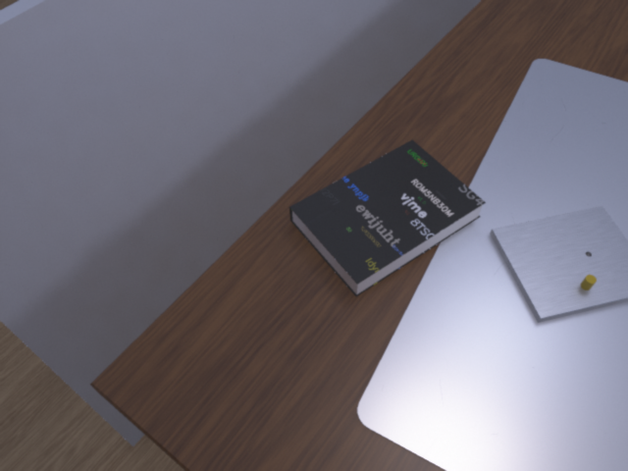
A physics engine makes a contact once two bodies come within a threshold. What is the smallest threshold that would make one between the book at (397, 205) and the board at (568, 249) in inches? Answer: 0.9
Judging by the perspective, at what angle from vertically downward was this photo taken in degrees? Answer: 36
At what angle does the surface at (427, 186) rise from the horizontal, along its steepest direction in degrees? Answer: 0
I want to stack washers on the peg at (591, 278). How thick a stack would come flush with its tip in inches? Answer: 0.5
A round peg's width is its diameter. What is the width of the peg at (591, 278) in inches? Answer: 0.4
